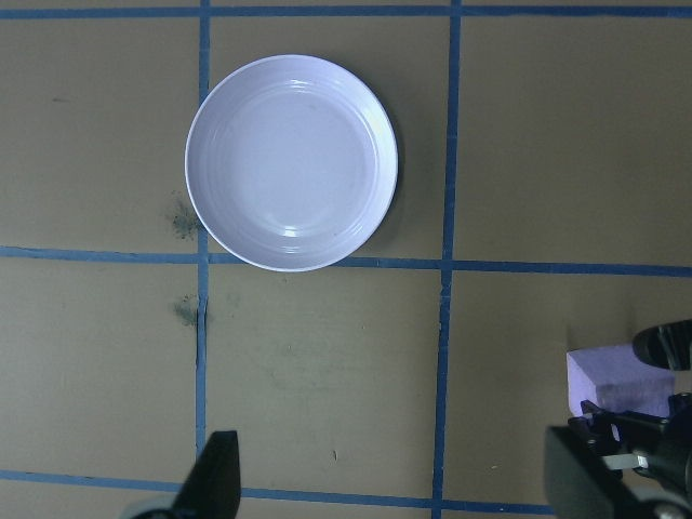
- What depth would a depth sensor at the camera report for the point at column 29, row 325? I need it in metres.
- Around 0.515 m.
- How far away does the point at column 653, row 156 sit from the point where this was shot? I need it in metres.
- Around 0.463 m.
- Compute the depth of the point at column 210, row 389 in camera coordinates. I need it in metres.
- Around 0.506 m.
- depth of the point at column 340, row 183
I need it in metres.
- Around 0.482 m.
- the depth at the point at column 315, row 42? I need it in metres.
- Around 0.478 m.
